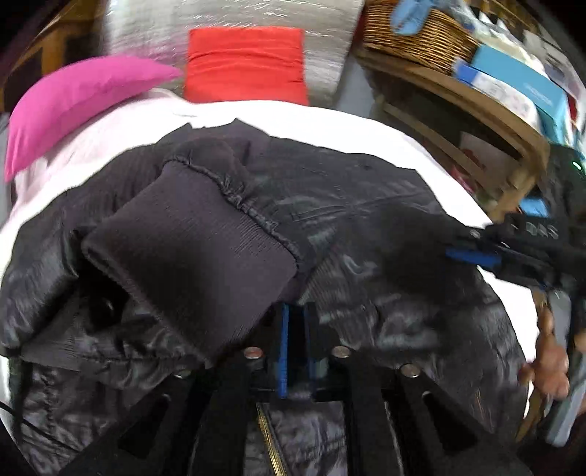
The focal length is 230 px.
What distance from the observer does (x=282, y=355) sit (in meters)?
0.08

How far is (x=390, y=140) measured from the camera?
1.564ft

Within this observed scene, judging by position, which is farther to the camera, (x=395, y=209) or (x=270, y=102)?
(x=270, y=102)

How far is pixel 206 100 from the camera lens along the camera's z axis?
473mm

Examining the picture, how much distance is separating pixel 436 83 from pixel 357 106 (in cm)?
52.8

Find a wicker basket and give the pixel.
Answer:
(418,33)

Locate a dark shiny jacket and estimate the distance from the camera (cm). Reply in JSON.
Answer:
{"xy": [366, 227], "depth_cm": 19.4}

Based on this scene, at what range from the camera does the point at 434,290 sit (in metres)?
0.17

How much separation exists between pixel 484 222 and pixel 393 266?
1.159 feet

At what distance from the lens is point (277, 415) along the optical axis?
3.92 inches

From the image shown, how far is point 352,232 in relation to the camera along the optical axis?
188mm

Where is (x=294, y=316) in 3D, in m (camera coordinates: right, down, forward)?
(0.001, 0.035, 0.120)

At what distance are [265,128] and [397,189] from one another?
0.850 ft

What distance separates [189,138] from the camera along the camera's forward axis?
263 millimetres

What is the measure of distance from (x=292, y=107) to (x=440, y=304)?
1.731 ft

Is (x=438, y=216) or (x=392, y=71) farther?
(x=392, y=71)

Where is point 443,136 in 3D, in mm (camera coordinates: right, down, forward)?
(599, -458, 657)

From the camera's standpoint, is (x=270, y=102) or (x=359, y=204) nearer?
(x=359, y=204)

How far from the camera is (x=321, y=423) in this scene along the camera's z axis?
99 mm
